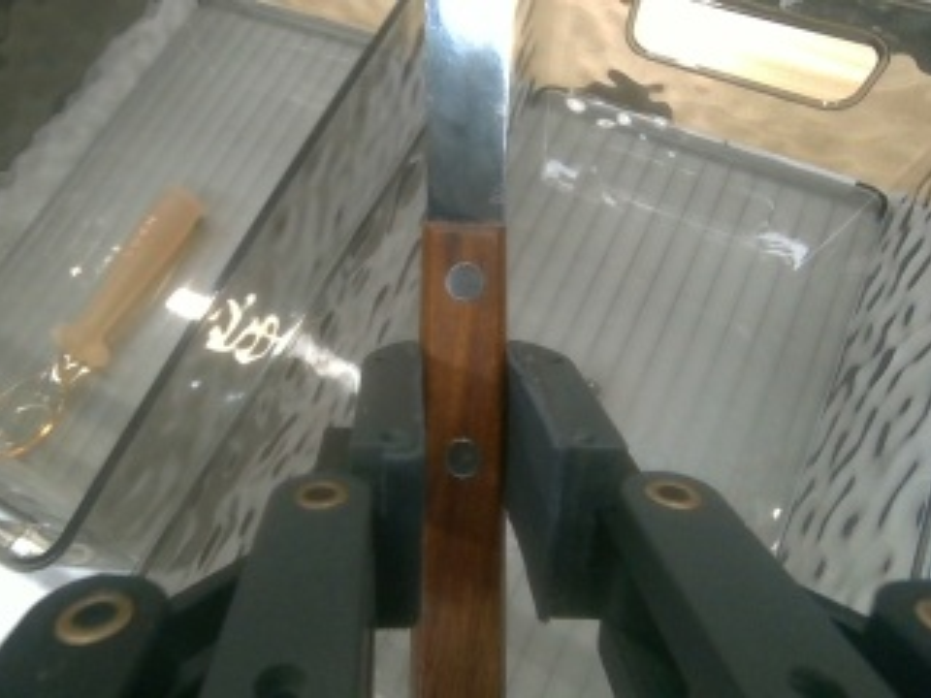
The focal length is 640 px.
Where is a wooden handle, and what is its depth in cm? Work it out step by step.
Pixel: (138, 269)
Endpoints: (74, 356), (196, 200)
Size in pixels = sqrt((196 - 74)^2 + (356 - 200)^2) = 198 px
Actual size ≈ 7.9 cm
Depth = focal length * actual size / size in pixels = 640 * 7.9 / 198 = 25.5 cm
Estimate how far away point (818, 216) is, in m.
0.244
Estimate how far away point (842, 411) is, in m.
0.201
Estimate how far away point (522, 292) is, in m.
0.247
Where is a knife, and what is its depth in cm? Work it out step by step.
Pixel: (461, 170)
Endpoints: (422, 347), (503, 349)
Size in pixels = sqrt((503 - 422)^2 + (349 - 347)^2) = 81 px
Actual size ≈ 1.1 cm
Depth = focal length * actual size / size in pixels = 640 * 1.1 / 81 = 8.7 cm
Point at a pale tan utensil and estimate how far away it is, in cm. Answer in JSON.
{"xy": [16, 420], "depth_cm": 24.8}
